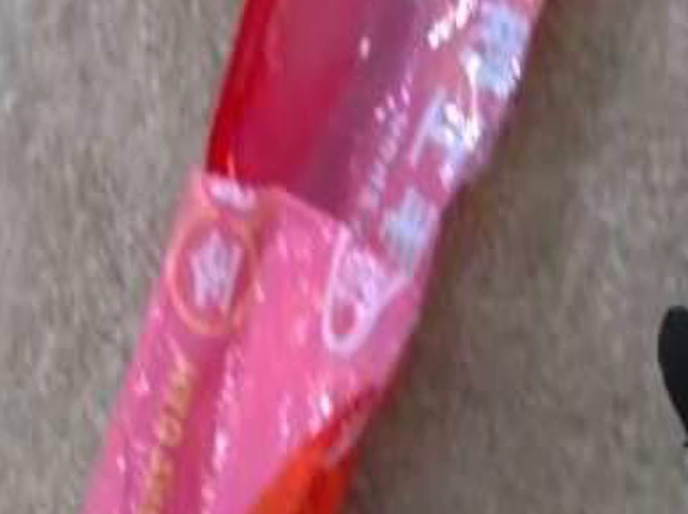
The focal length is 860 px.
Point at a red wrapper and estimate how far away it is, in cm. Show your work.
Pixel: (315, 294)
Edge pixels: (169, 245), (414, 326)
Span in the image = sqrt((414 - 169)**2 + (326 - 245)**2) = 258 px
True span ~ 4.6 cm
Depth = focal length * true span / span in the image = 860 * 4.6 / 258 = 15.3 cm
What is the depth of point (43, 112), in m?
0.20
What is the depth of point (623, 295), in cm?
15.0
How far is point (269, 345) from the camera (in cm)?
15.0
